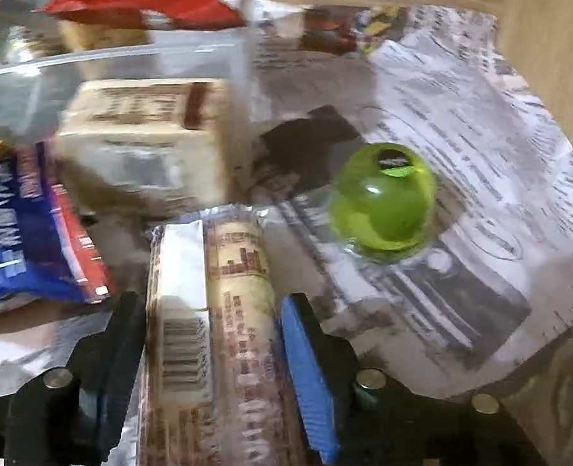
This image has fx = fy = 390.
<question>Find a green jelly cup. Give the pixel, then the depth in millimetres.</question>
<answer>(384, 201), 155 mm</answer>
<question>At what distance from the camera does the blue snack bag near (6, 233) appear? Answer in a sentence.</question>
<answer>I'd say 118 mm.</answer>
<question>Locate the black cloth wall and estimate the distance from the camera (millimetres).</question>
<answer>The camera can't see the black cloth wall from here.</answer>
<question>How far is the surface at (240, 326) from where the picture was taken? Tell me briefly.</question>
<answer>Roughly 114 mm.</answer>
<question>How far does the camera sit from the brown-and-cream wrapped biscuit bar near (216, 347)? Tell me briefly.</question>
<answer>Roughly 107 mm from the viewpoint.</answer>
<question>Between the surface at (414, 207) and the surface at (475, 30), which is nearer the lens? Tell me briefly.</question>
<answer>Closer: the surface at (414, 207)</answer>
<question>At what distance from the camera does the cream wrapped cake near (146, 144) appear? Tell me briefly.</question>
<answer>Roughly 143 mm from the viewpoint.</answer>
